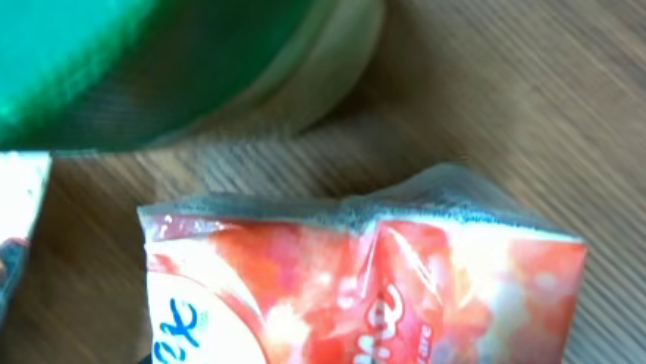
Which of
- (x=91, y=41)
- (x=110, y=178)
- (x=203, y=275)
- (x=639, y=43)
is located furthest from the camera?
(x=110, y=178)

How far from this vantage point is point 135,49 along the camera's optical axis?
0.117 ft

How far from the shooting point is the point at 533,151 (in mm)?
108

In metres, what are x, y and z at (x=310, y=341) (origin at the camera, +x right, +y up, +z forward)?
(-0.002, -0.021, 0.064)

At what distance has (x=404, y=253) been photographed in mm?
62

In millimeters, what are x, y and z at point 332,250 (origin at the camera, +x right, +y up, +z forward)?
(1, -9, 63)

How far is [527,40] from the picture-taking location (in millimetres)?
106

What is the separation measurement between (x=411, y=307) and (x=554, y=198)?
64 millimetres

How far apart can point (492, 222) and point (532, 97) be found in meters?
0.06

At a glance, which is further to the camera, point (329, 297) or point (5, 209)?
point (5, 209)

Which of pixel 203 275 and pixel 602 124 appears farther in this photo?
pixel 602 124

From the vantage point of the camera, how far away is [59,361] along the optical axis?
0.14 meters

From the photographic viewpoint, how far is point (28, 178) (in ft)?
0.35

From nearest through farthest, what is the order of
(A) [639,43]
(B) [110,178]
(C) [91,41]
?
(C) [91,41] < (A) [639,43] < (B) [110,178]

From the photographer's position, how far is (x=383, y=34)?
0.369 ft

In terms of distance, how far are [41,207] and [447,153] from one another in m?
0.11

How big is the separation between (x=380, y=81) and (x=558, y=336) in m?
0.07

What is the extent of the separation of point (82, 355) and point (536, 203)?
13.1 centimetres

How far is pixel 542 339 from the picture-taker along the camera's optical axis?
0.06m

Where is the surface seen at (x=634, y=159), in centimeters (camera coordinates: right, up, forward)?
(7.1, 0.5, 10.4)

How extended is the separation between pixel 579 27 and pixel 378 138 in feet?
0.17

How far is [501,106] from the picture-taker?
0.357 feet
